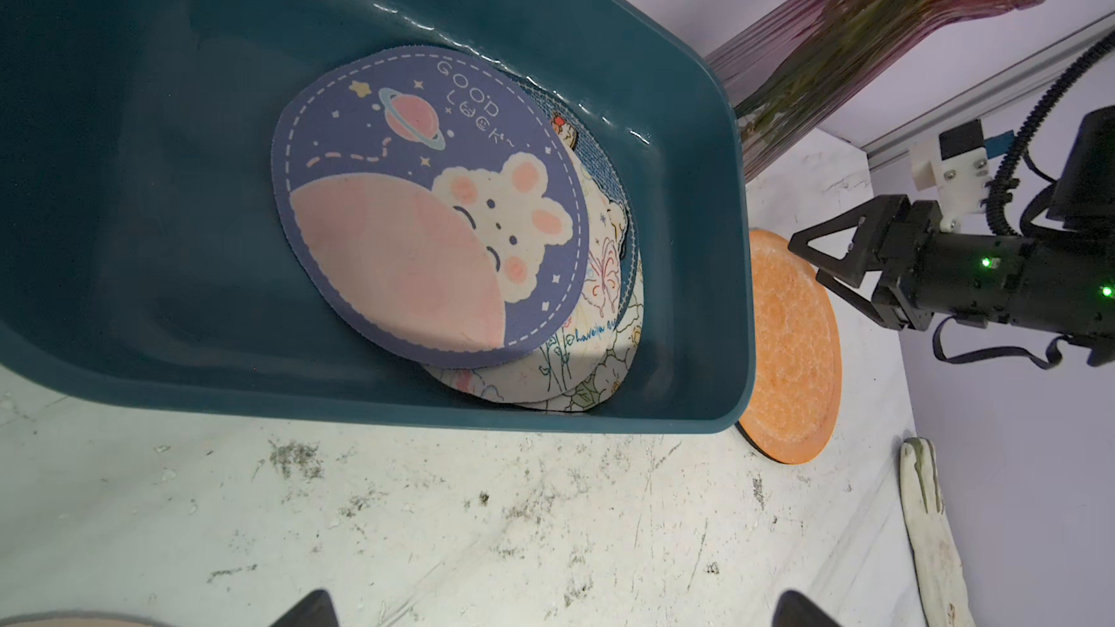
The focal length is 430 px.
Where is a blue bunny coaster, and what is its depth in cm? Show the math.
Location: (420, 203)
Edge pixels: (375, 55), (491, 365)
Size in the image = sqrt((491 - 375)**2 + (365 - 55)**2) = 331 px
Real size ~ 17.3 cm
Depth = focal length * real size / size in the image = 430 * 17.3 / 331 = 22.5 cm
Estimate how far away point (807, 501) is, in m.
0.418
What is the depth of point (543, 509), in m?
0.270
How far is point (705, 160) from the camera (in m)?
0.322
